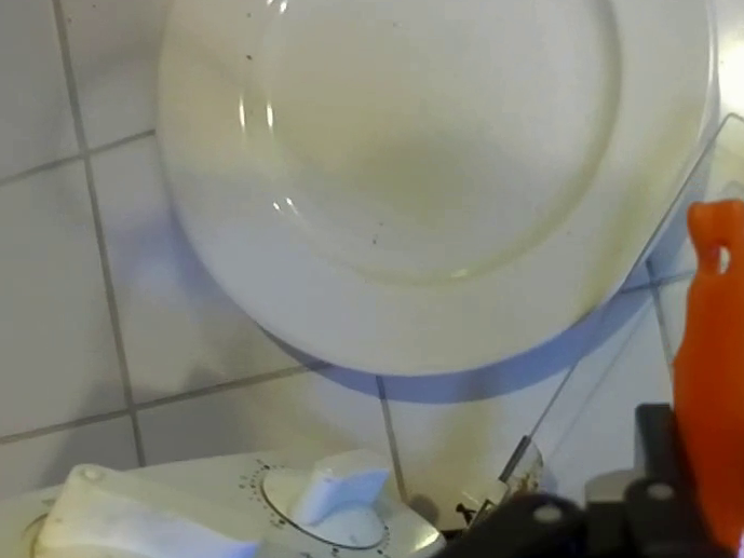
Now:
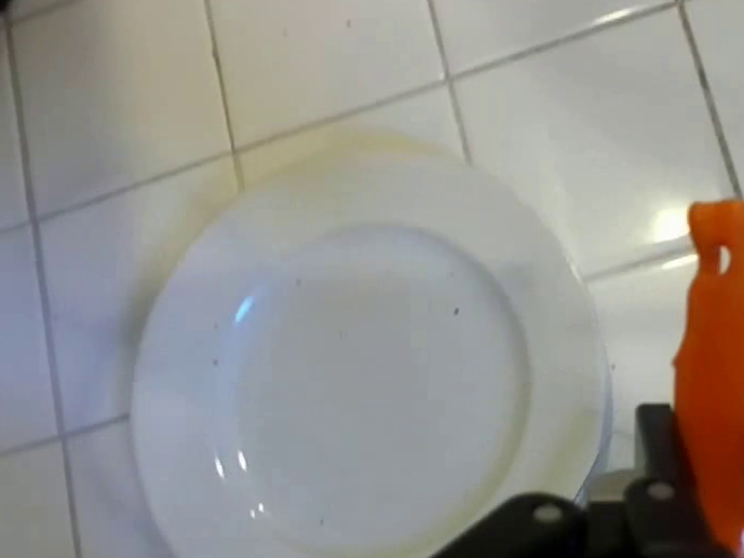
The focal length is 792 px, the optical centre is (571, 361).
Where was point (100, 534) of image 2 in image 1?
[131, 262]
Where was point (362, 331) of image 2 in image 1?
[420, 21]
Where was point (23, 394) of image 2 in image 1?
[39, 107]
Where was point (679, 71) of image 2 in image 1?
out of view
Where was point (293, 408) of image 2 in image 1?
[340, 113]
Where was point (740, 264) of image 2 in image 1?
moved
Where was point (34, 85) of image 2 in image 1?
out of view
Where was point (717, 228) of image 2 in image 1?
moved
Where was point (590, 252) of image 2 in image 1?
out of view
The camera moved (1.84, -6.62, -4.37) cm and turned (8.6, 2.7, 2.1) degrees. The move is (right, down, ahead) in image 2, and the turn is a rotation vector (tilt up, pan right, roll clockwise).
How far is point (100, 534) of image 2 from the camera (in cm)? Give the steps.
Match in image 1: (131, 262)
Lens distortion: small
Without the rotation = (131, 262) rotated by (-8.6, -2.7, -2.1) degrees = (82, 398)
Shift in y = 398 - 534 = -136 px
Pixels from centre = 398 - 361 = 37 px
Depth = (focal length * move down - pixels from centre * move ahead) / shift = (792 * (-6.62) - 37 * (-4.37)) / (-136) = (-5243.04 - (-161.69)) / (-136) = -5081.35 / (-136) = 37.4 cm
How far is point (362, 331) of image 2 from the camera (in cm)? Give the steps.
Match in image 1: (420, 21)
Lens distortion: small
Without the rotation = (420, 21) rotated by (-8.6, -2.7, -2.1) degrees = (380, 158)
Shift in y = 158 - 331 = -173 px
Pixels from centre = 158 - 361 = -203 px
Depth = (focal length * move down - pixels from centre * move ahead) / shift = (792 * (-6.62) - (-203) * (-4.37)) / (-173) = (-5243.04 - 887.11) / (-173) = -6130.15 / (-173) = 35.4 cm
